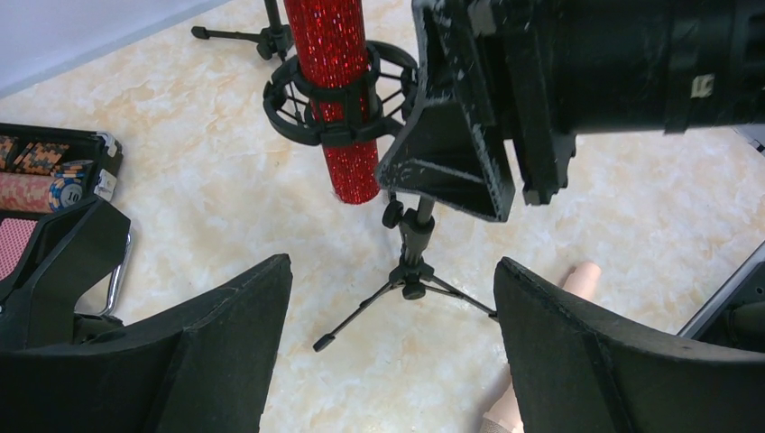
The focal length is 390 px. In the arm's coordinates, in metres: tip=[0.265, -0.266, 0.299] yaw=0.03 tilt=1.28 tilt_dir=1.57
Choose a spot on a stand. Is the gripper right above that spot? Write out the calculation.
Stand: pixel (415, 223)
Spot straight below the gripper: (367, 342)
Error right in the picture ≈ 0.030 m
Error up in the picture ≈ 0.072 m
Picture right, in the arm's axes = (cos(yaw), sin(yaw)) = (cos(0.03), sin(0.03)) = (1.000, 0.030)
Picture up, in the arm's axes = (-sin(yaw), cos(yaw)) = (-0.030, 1.000)
Move = error right × picture right + error up × picture up = 0.030 × (1.000, 0.030) + 0.072 × (-0.030, 1.000) = (0.028, 0.073) m
New position = tip + move = (0.265, -0.266) + (0.028, 0.073) = (0.293, -0.193) m
Distance to move = √(0.028² + 0.073²) = 0.078 m
Lined up (within 0.02 m)? 0.078 ≥ 0.02, so no
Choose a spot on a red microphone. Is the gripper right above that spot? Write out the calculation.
Red microphone: pixel (325, 20)
Spot straight below the gripper: (367, 342)
Error right in the picture ≈ -0.031 m
Error up in the picture ≈ 0.120 m
Picture right, in the arm's axes = (cos(yaw), sin(yaw)) = (cos(0.03), sin(0.03)) = (1.000, 0.030)
Picture up, in the arm's axes = (-sin(yaw), cos(yaw)) = (-0.030, 1.000)
Move = error right × picture right + error up × picture up = -0.031 × (1.000, 0.030) + 0.120 × (-0.030, 1.000) = (-0.035, 0.119) m
New position = tip + move = (0.265, -0.266) + (-0.035, 0.119) = (0.230, -0.147) m
Distance to move = √((-0.035)² + 0.119²) = 0.124 m
Lined up (within 0.02 m)? 0.124 ≥ 0.02, so no
